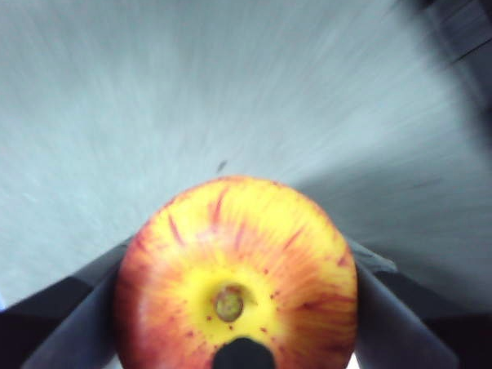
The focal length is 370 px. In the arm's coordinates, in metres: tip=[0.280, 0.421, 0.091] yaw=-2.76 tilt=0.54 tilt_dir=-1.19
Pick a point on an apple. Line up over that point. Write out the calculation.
Apple: at (234, 274)
Going straight down, the gripper lands at: (237, 243)
Error right in the picture ~ -0.001 m
Error up in the picture ~ -0.006 m
Picture right, in the arm's axes = (cos(yaw), sin(yaw)) = (cos(-2.76), sin(-2.76)) = (-0.928, -0.372)
Picture up, in the arm's axes = (-sin(yaw), cos(yaw)) = (0.372, -0.928)
Move = error right * picture right + error up * picture up = -0.001 * (-0.928, -0.372) + (-0.006) * (0.372, -0.928) = (-0.001, 0.006) m
Target = tip + move = (0.280, 0.421) + (-0.001, 0.006) = (0.279, 0.427) m
Distance to move = sqrt((-0.001)**2 + 0.006**2) = 0.006 m
Already lined up (within 0.02 m)? 0.006 < 0.02, so yes
